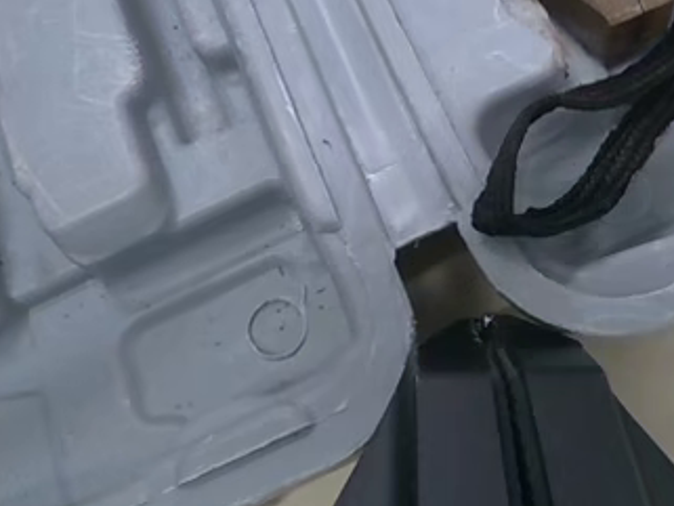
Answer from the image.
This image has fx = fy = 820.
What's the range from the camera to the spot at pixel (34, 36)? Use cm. I'd say 11.7 cm.
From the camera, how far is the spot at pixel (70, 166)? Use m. Estimated at 0.109 m.
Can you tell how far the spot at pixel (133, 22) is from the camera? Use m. 0.118 m.
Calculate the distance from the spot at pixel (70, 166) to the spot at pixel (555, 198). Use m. Somewhere around 0.061 m.
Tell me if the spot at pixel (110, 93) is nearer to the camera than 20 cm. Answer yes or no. Yes.
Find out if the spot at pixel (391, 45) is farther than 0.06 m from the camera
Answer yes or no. Yes.
